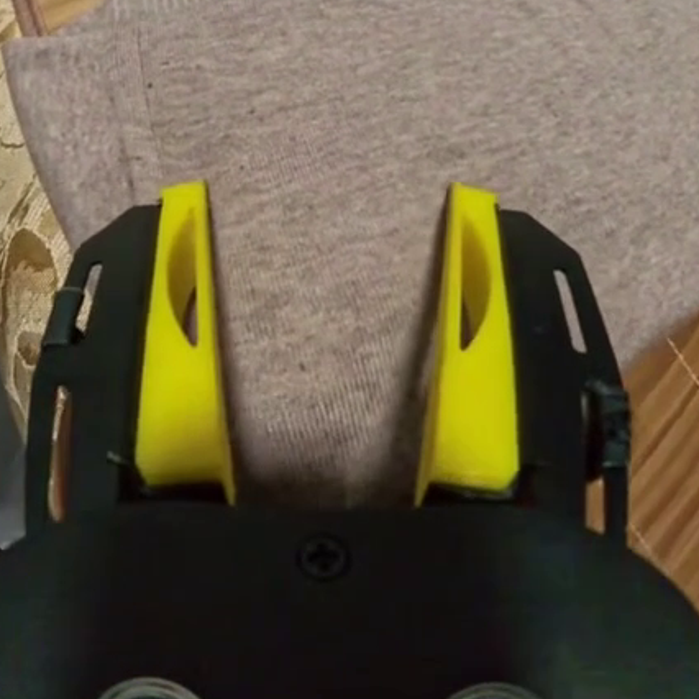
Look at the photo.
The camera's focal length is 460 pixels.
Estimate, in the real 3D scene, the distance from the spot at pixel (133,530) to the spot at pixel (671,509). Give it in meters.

~0.222 m

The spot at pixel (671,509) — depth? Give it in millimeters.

~185 mm

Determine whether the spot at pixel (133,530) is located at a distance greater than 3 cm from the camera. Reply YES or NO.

YES

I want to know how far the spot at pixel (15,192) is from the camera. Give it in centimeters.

~18.6 cm

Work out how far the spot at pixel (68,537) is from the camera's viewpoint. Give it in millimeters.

~55 mm

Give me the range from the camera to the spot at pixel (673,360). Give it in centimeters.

~19.8 cm

